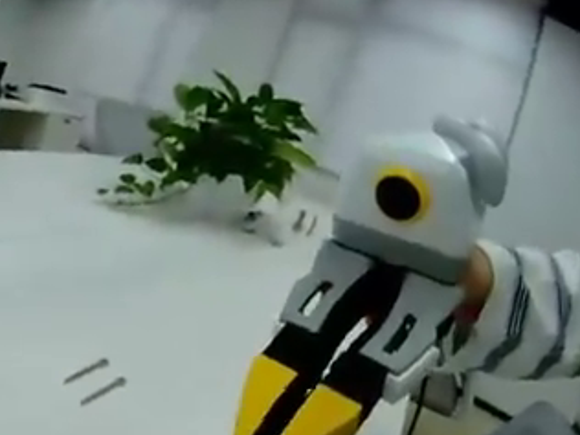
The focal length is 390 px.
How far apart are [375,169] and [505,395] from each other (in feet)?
9.428

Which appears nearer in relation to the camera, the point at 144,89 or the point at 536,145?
the point at 536,145

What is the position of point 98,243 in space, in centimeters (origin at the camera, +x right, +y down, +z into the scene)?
(-29.8, 3.3, 55.7)

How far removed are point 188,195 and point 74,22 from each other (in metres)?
4.271

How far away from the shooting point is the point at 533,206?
2.136 metres

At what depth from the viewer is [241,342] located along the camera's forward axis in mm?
444

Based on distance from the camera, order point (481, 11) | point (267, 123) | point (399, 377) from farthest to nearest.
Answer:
point (481, 11)
point (267, 123)
point (399, 377)

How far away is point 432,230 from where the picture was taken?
0.574 ft

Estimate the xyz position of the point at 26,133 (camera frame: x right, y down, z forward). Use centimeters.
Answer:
(-221.5, -82.7, 275.6)

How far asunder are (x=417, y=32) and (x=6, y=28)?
5017 mm

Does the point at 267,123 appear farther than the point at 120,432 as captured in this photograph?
Yes

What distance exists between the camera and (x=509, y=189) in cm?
220.0

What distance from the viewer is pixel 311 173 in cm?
269.0

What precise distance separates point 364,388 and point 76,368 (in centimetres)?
26.3

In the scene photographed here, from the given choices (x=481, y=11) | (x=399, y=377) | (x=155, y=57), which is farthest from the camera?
(x=155, y=57)

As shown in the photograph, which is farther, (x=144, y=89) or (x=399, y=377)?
(x=144, y=89)

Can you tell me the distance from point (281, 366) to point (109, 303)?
0.325 metres

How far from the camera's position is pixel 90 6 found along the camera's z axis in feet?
11.925

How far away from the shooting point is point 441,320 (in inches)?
6.79

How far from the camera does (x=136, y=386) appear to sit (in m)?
0.297

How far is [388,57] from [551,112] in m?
1.162

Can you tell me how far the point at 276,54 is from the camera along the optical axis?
2.787m

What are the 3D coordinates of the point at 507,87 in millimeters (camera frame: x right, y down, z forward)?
(1437, -911, 2200)
